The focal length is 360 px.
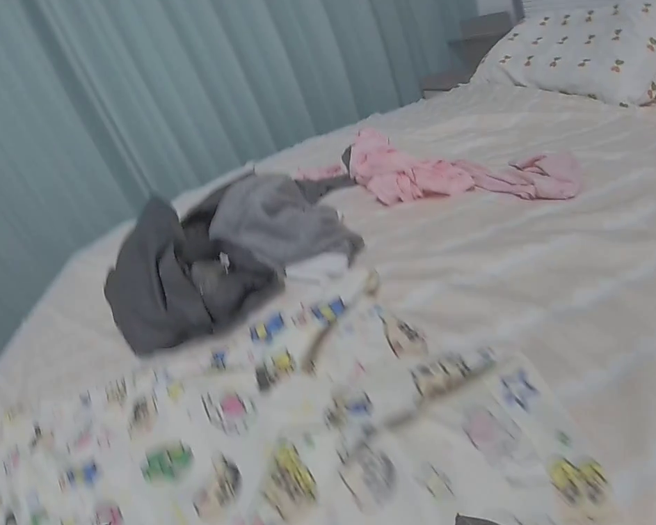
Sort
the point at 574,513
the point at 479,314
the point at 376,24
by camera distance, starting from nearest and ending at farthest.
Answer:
the point at 574,513 < the point at 479,314 < the point at 376,24

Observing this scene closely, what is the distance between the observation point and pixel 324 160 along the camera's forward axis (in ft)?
3.15

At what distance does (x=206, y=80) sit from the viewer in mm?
1418

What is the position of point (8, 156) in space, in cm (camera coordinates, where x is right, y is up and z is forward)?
(-141.2, 57.7, 127.7)

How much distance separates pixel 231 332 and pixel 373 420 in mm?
223

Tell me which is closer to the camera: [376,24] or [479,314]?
[479,314]

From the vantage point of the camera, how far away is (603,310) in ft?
0.90

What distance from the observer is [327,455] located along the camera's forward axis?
0.720 feet

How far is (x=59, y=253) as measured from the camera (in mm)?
1513

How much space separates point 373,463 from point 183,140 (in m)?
1.57

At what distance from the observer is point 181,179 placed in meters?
1.54

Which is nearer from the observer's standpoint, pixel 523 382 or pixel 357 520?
pixel 357 520

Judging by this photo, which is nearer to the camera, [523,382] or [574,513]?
[574,513]

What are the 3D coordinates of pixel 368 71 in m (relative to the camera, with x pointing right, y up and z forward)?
(0.192, 0.852, 1.584)

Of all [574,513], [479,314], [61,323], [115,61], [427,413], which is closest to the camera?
[574,513]

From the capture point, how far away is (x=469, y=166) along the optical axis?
570 millimetres

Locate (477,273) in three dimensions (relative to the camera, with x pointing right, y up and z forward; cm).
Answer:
(15.2, -0.7, 36.2)

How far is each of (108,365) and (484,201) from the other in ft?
1.90

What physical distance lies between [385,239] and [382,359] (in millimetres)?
233

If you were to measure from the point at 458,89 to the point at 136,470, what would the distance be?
1467 mm

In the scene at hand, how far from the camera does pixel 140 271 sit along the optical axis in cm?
44.0

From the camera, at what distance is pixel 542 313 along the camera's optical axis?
0.961 feet

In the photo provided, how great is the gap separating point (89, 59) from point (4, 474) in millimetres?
1574
